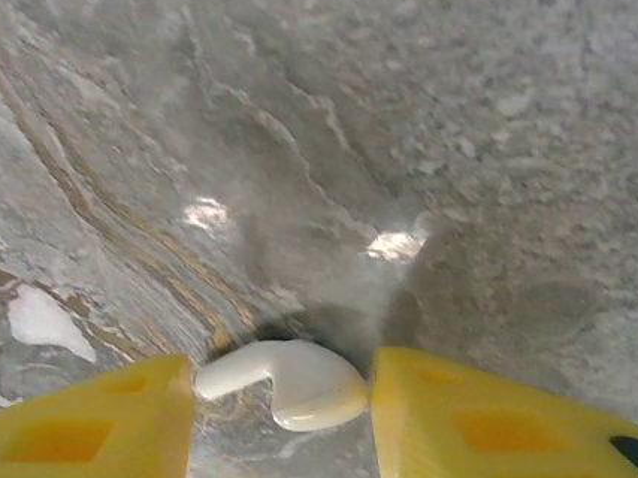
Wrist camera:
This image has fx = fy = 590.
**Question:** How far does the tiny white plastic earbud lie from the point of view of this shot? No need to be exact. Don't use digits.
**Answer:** ten centimetres

